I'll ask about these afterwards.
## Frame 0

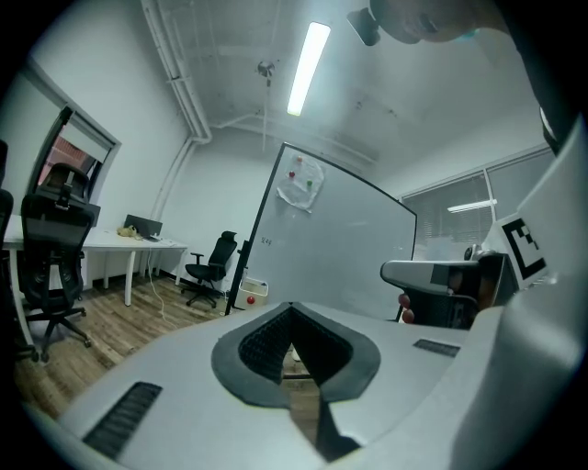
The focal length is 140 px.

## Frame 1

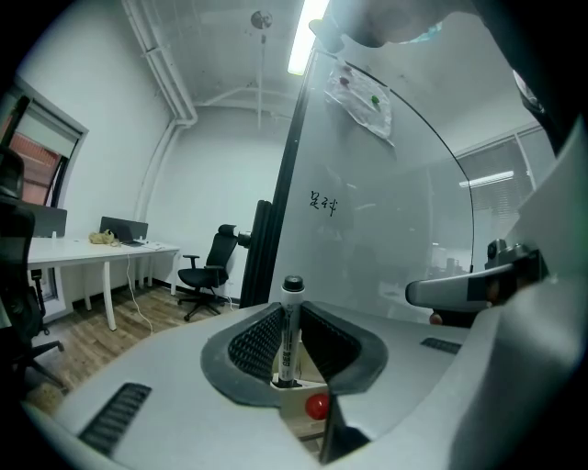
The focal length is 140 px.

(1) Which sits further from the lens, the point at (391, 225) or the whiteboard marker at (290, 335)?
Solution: The point at (391, 225).
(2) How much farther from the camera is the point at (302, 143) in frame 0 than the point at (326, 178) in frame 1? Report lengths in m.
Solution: 2.35 meters.
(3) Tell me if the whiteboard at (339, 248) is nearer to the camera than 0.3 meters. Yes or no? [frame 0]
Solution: No.
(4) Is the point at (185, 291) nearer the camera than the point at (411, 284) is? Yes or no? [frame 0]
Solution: No.
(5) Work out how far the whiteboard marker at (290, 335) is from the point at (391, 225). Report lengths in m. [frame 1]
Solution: 0.28 meters.
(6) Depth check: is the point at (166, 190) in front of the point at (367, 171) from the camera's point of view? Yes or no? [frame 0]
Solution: Yes.
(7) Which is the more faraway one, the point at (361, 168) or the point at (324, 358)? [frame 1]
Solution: The point at (361, 168).
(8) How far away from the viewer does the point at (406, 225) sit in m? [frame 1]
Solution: 0.27 meters.
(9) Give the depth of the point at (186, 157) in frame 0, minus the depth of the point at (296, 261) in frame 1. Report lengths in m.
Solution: 1.90 meters.
